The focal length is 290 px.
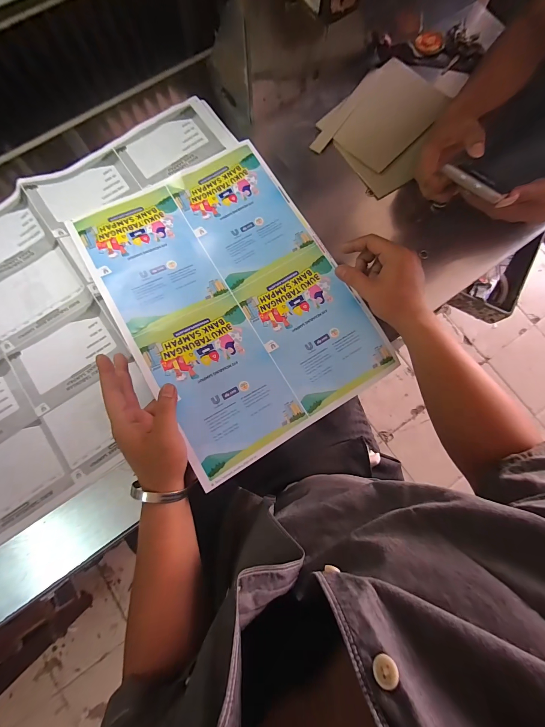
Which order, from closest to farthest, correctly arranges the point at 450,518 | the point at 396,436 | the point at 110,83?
1. the point at 450,518
2. the point at 110,83
3. the point at 396,436

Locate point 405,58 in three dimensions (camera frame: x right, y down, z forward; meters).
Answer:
(0.231, -0.528, 0.495)

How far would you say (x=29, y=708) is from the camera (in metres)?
0.920

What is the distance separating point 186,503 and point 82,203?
462 millimetres

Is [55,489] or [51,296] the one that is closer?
[55,489]

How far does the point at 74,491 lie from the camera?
37.7cm

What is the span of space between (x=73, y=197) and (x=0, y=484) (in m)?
0.420

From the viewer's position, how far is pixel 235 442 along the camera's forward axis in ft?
1.219

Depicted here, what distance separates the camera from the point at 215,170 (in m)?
0.462

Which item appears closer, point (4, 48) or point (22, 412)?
point (22, 412)

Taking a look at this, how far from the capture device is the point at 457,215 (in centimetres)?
46.3

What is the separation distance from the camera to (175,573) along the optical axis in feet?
1.043

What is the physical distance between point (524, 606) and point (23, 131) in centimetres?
92.7

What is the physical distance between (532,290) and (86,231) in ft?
5.294

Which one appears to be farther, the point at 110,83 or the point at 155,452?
the point at 110,83

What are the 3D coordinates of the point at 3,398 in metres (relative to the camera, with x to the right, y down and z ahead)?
(-0.370, 0.048, 0.393)

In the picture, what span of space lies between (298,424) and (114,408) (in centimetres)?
22.9

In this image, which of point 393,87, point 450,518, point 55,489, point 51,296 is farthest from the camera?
point 393,87

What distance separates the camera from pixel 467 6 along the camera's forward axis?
526 millimetres

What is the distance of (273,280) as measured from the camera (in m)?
0.436

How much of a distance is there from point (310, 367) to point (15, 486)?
0.423 m

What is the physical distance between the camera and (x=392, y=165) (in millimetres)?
459

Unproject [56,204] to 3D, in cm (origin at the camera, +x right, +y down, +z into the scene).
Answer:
(-32.5, -23.9, 42.9)
